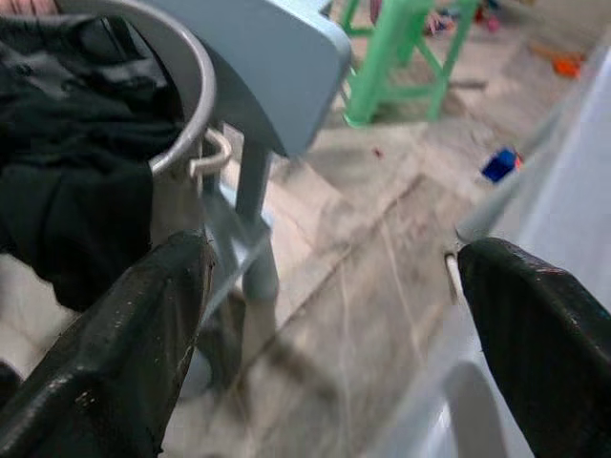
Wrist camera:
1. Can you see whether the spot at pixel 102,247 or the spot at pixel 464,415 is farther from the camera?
spot at pixel 102,247
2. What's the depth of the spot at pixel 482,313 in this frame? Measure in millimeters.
92
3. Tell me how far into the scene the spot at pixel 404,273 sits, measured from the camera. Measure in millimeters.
1009
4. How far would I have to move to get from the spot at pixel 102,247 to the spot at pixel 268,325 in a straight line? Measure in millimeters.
624
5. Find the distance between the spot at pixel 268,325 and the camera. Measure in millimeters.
900
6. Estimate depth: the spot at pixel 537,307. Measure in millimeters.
71
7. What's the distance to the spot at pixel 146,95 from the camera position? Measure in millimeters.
500
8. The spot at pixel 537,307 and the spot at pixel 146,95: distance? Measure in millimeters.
532
